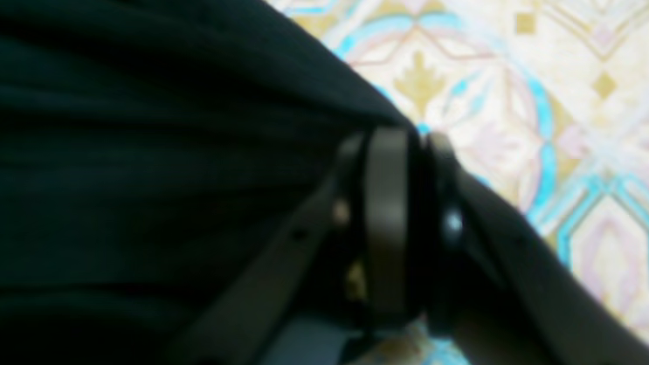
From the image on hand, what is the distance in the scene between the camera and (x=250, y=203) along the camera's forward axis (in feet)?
0.493

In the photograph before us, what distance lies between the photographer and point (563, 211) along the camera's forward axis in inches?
5.84

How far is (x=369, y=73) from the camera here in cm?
15.8

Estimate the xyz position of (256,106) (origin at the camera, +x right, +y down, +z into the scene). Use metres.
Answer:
(-0.019, -0.023, 0.149)

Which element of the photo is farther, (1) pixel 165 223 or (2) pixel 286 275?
(1) pixel 165 223

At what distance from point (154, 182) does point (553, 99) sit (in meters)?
0.129

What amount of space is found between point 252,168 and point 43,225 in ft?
0.210

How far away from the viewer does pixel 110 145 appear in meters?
0.156

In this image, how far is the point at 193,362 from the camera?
0.062 m

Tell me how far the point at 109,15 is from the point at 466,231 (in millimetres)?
124

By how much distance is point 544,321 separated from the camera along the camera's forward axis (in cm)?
6.0

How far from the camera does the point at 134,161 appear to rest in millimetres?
156

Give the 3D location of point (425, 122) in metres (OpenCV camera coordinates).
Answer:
(0.034, -0.020, 0.155)

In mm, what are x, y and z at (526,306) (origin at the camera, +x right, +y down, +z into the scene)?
(28, 17, 63)

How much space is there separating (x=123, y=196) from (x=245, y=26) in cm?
6.3

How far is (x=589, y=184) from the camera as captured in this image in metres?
0.148

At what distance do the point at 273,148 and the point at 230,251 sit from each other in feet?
0.110

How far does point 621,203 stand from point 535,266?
100 mm

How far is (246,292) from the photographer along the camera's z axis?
7.5cm
